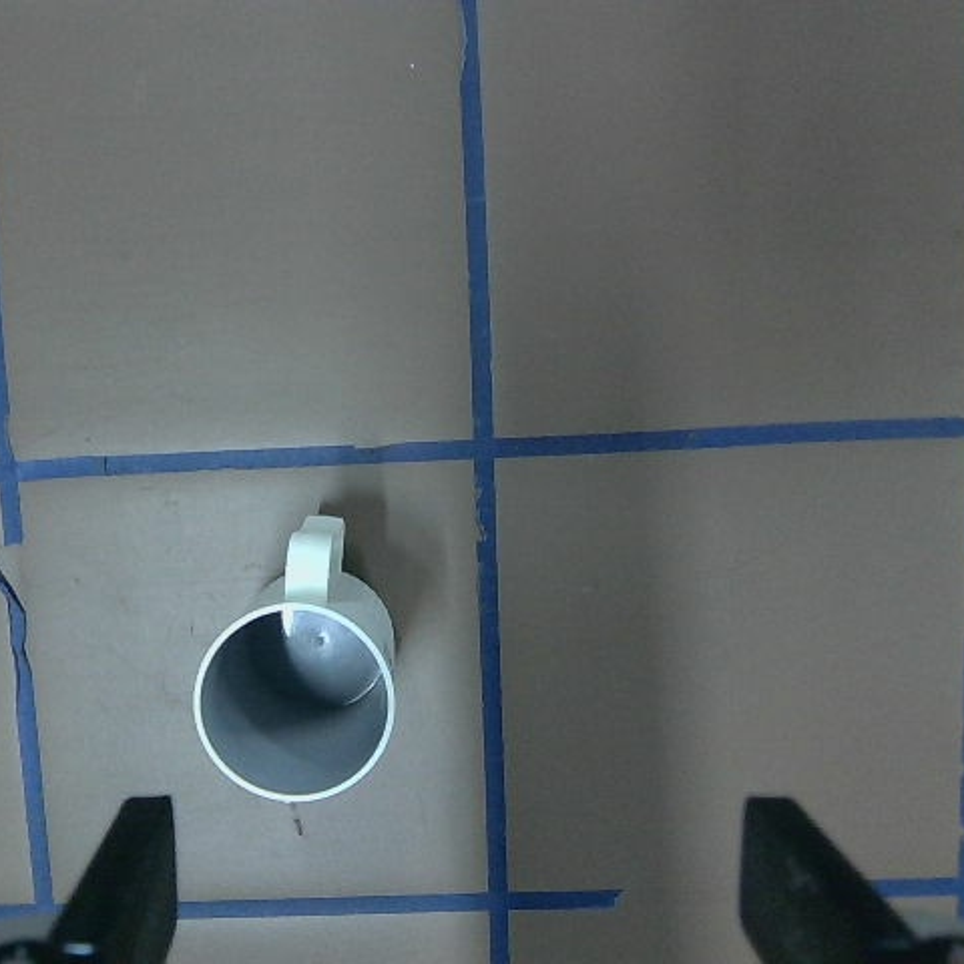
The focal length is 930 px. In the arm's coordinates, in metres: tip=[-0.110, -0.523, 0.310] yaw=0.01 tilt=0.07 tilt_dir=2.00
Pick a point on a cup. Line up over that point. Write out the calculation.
Cup: pixel (296, 691)
Where the gripper would land: (427, 570)
Gap right in the image ≈ -0.067 m
Gap up in the image ≈ -0.060 m
Image right, in the arm's axes = (cos(yaw), sin(yaw)) = (cos(0.01), sin(0.01)) = (1.000, 0.010)
Image up, in the arm's axes = (-sin(yaw), cos(yaw)) = (-0.010, 1.000)
Move = gap right × image right + gap up × image up = -0.067 × (1.000, 0.010) + (-0.060) × (-0.010, 1.000) = (-0.066, -0.061) m
New position = tip + move = (-0.110, -0.523) + (-0.066, -0.061) = (-0.176, -0.584) m
Distance to move = √((-0.066)² + (-0.061)²) = 0.090 m
Lined up already (within 0.02 m)? 0.090 ≥ 0.02, so no
